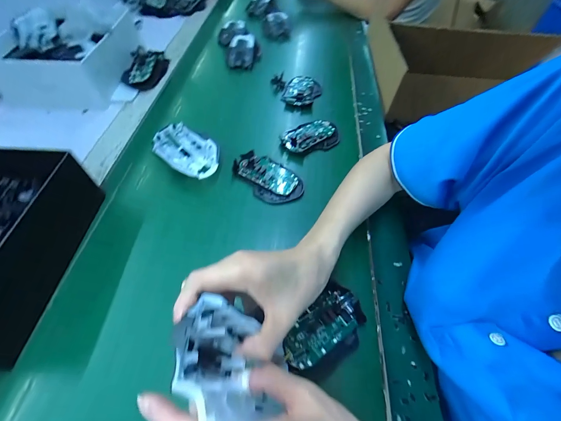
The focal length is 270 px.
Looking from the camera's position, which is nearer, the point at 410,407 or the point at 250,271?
the point at 250,271

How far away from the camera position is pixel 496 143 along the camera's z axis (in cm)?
22.7

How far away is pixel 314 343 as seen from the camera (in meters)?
0.267

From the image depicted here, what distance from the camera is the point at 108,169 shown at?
1.428ft

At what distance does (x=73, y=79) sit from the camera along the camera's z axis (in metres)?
0.480

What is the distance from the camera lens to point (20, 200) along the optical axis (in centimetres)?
35.1

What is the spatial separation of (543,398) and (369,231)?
0.231m

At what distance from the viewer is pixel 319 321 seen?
28.4cm

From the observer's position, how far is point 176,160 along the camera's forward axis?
1.429ft

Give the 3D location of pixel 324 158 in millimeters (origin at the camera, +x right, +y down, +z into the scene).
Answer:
(76, -91, 467)

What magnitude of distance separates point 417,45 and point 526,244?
704 millimetres

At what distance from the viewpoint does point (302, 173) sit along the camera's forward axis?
1.434 feet

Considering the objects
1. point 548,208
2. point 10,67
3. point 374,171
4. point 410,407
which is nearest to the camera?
point 548,208

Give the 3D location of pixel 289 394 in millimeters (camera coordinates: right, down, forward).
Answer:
(6, 121, 176)

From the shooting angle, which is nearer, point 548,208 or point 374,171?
point 548,208

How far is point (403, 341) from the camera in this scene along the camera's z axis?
0.295 metres

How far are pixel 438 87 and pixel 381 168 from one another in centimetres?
73.7

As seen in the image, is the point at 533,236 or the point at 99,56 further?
the point at 99,56

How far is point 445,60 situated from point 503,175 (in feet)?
2.543

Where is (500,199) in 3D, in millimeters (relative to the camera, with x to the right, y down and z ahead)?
(179, -9, 219)

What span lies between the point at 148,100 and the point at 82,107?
12.3 centimetres

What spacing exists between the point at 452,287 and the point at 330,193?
0.807 feet

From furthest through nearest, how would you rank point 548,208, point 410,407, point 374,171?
point 374,171, point 410,407, point 548,208
